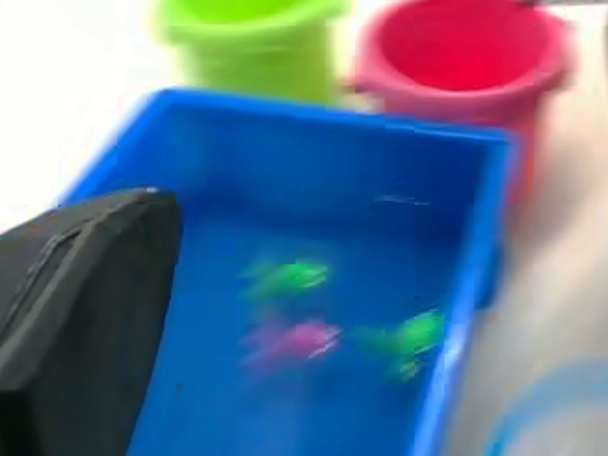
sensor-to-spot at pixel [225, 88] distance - 41.8 cm.
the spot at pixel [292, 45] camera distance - 41.2 cm.
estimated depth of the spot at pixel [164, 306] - 9.8 cm.
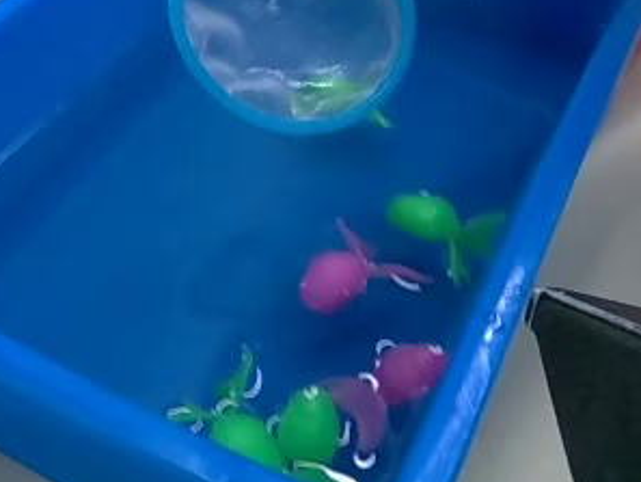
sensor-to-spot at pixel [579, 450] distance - 9.3 cm.
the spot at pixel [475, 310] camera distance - 20.4 cm.
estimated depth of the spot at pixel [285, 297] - 27.5 cm.
